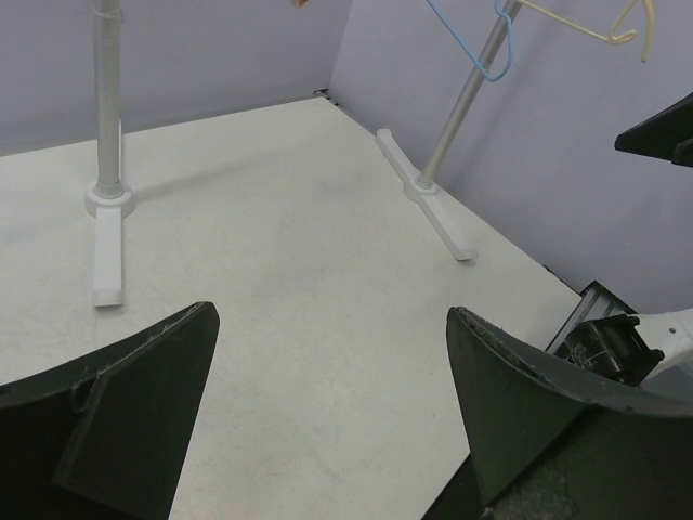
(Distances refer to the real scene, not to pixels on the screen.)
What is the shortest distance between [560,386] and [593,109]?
77.0 centimetres

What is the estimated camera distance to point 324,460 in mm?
441

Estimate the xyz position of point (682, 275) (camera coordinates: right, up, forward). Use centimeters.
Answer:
(56.0, -1.8, 69.6)

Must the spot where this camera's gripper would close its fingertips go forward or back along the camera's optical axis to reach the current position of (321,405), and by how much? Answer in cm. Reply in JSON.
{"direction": "forward", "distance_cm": 33.2}

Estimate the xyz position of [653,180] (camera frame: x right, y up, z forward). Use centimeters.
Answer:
(49.6, 13.5, 67.4)

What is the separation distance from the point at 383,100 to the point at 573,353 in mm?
675

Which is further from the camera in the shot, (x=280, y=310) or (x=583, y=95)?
(x=583, y=95)

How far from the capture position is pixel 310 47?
0.916 metres

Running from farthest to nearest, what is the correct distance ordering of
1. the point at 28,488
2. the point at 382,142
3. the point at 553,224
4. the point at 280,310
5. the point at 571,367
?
the point at 382,142, the point at 553,224, the point at 280,310, the point at 571,367, the point at 28,488

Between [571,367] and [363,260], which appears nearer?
[571,367]

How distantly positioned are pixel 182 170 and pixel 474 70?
479 mm

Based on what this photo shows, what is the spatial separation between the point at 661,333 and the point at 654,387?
0.250 metres

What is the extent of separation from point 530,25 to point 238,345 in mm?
693

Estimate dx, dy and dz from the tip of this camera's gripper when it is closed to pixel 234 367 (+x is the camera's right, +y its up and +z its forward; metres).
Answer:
(-0.119, -0.099, 0.332)

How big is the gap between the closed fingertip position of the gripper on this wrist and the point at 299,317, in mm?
411

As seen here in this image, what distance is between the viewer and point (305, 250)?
63.8cm

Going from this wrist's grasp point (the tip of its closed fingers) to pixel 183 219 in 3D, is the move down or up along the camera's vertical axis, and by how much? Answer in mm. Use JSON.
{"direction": "up", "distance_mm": 82}

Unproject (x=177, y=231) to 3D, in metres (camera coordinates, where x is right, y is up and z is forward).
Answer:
(-0.232, 0.047, 0.589)

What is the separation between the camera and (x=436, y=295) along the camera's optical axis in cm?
65.7

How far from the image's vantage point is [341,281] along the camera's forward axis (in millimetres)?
618

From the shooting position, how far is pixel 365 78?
0.965m

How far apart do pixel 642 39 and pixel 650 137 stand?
38.7 cm

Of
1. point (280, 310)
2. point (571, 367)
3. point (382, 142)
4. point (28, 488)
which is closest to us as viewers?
point (28, 488)

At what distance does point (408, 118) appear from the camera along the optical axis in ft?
3.044

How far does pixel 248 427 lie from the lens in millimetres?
442

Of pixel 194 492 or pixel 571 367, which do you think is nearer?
pixel 571 367

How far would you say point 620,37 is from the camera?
543 millimetres
